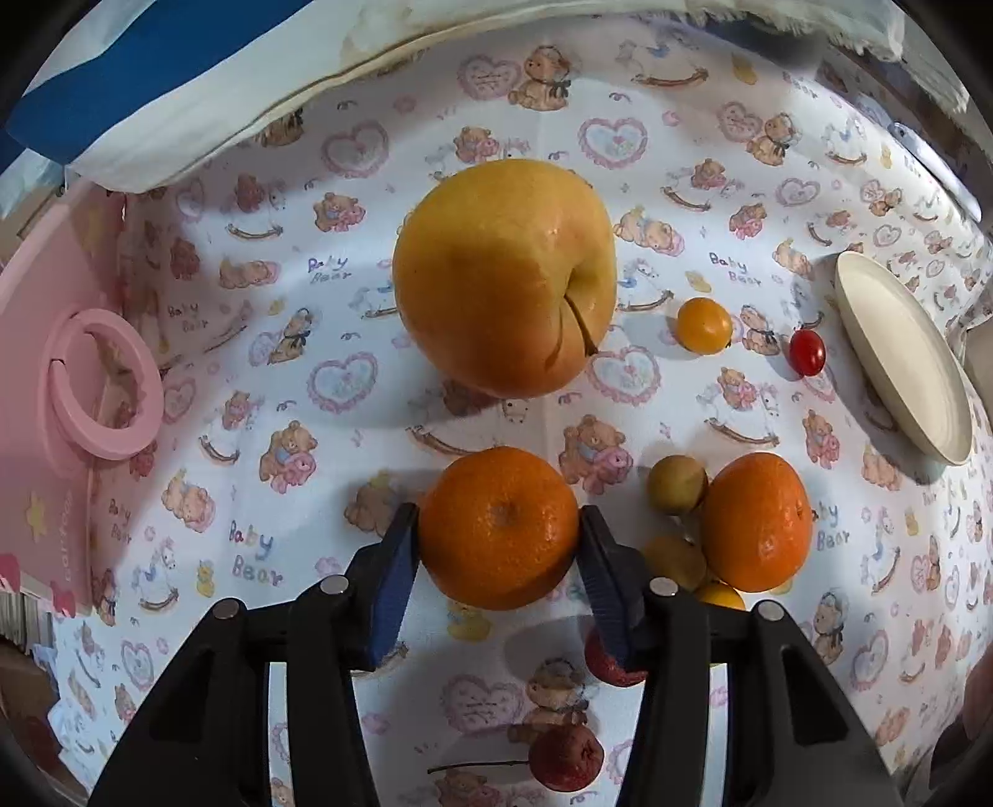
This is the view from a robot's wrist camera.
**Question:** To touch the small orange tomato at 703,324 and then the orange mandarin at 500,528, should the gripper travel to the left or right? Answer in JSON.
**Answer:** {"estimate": "left"}

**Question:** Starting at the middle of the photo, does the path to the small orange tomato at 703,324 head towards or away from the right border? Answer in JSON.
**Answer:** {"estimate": "towards"}

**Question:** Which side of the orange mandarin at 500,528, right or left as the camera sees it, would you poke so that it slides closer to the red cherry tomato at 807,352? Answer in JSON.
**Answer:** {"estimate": "left"}

